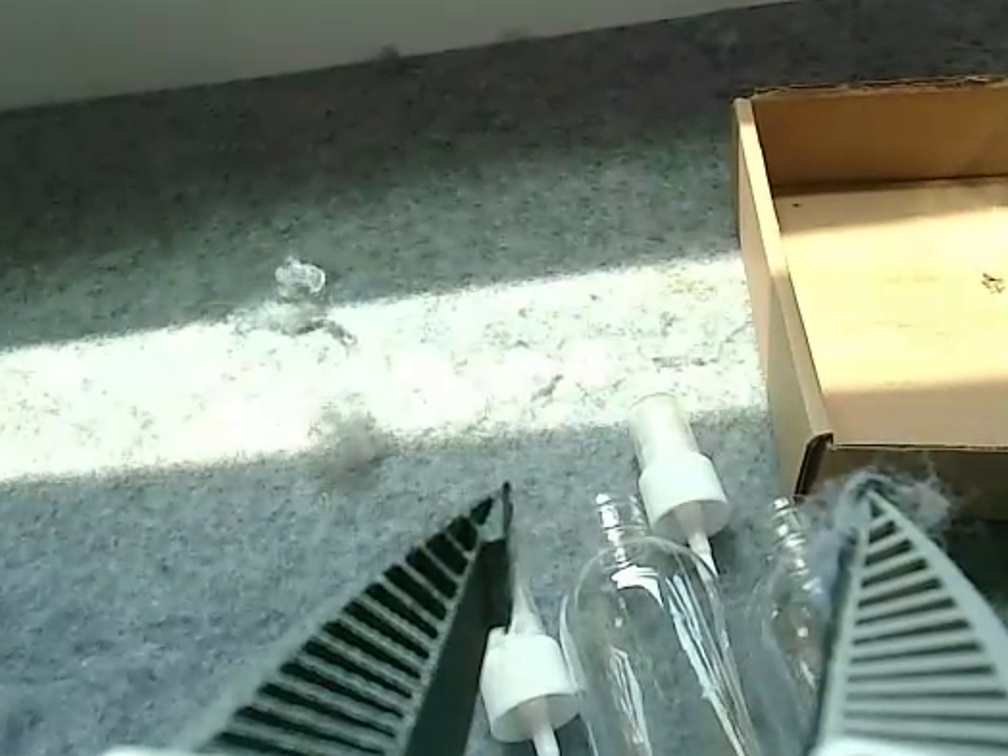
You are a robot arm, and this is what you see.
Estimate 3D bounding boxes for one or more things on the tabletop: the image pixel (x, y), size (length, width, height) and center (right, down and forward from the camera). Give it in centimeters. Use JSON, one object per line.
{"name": "white spray pump", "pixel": [681, 491], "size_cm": [5.0, 2.1, 2.0], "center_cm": [4.7, 3.0, 24.4]}

